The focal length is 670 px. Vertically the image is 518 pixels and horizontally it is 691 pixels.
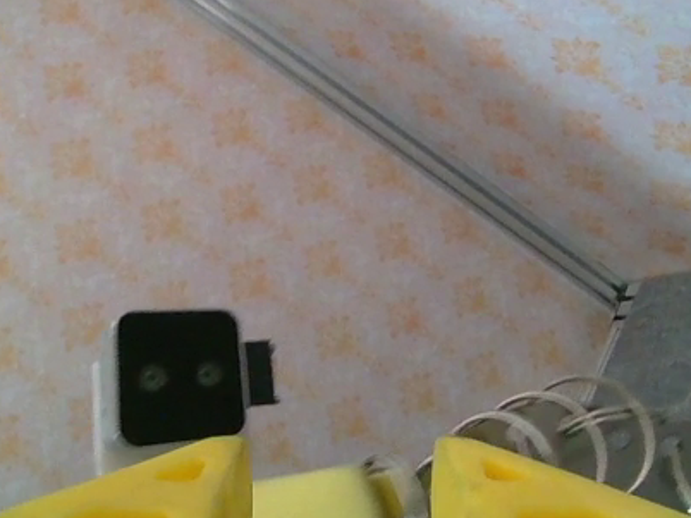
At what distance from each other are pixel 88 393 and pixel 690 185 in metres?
0.660

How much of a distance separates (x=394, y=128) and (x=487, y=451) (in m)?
0.792

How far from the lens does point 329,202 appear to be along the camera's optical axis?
835 millimetres

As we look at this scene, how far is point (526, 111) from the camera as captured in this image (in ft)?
2.308

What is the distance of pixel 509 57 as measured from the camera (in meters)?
0.646

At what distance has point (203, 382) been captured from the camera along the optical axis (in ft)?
0.707

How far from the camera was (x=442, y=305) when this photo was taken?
85.8 cm

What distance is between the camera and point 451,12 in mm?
635

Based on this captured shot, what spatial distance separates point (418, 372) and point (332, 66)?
394mm

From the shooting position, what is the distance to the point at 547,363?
0.886 m

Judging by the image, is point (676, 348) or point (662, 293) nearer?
point (676, 348)

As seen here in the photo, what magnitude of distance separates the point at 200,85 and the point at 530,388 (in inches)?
22.23

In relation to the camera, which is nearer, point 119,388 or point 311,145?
point 119,388

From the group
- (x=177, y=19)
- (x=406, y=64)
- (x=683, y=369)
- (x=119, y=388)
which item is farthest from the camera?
(x=177, y=19)

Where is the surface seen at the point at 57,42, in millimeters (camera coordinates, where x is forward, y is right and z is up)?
(770, -339, 255)

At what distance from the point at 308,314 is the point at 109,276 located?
9.12 inches

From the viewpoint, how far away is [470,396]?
0.850 meters

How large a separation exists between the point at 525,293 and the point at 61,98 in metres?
0.625

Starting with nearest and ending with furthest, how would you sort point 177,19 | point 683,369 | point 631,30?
1. point 631,30
2. point 683,369
3. point 177,19

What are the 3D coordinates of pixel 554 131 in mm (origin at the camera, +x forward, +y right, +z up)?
(710, 223, 136)

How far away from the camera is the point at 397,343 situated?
0.834 meters

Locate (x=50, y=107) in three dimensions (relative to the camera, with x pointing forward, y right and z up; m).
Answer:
(0.758, -0.339, 0.174)

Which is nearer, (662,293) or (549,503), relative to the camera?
(549,503)
